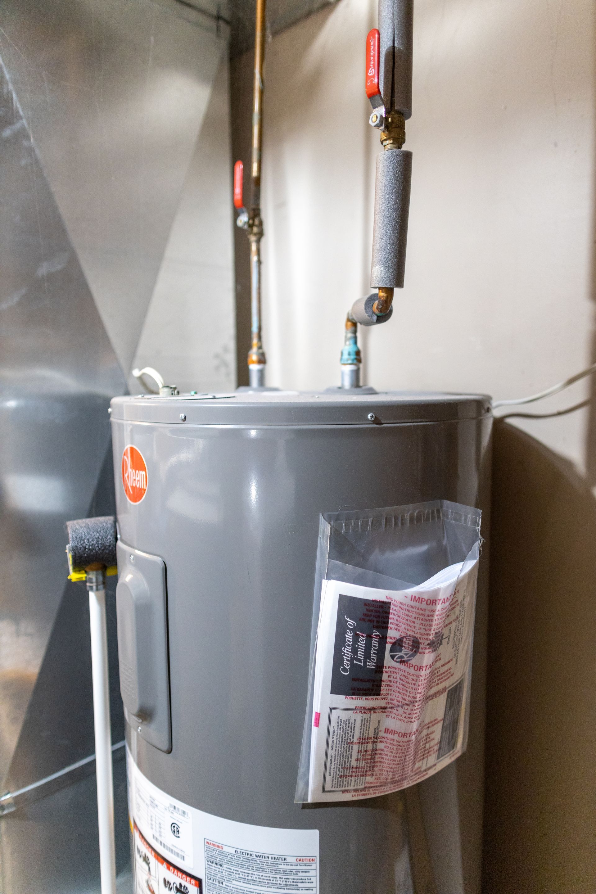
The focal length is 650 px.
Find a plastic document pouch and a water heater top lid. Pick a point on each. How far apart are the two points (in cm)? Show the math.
Plastic document pouch: at (390, 648), depth ≈ 78.7 cm
Water heater top lid: at (299, 408), depth ≈ 77.1 cm
Difference in the image plane ≈ 30.8 cm
Depth difference = 78.7 - 77.1 = 1.6 cm
Distance = √(difference in the image plane² + depth difference²) = √(30.8² + 1.6²) = 30.8 cm
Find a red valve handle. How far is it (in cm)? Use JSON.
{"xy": [372, 64], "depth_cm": 90.5}
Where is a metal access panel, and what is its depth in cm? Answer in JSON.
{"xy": [143, 644], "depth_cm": 88.0}
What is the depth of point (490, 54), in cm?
115.5
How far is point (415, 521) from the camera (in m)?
0.83
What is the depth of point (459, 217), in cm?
122.0
